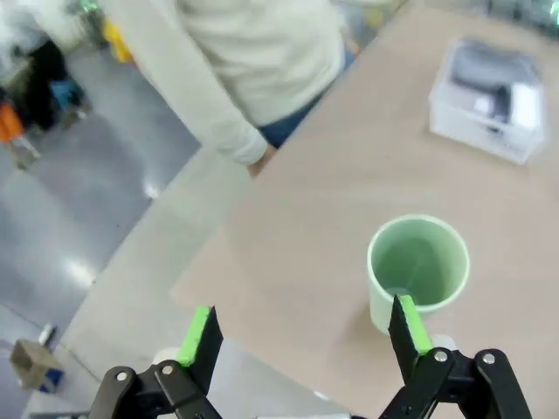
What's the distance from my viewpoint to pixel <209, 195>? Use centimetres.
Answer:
176.3
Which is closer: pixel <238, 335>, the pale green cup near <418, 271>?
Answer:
pale green cup near <418, 271>
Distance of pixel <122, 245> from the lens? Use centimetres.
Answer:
171.3
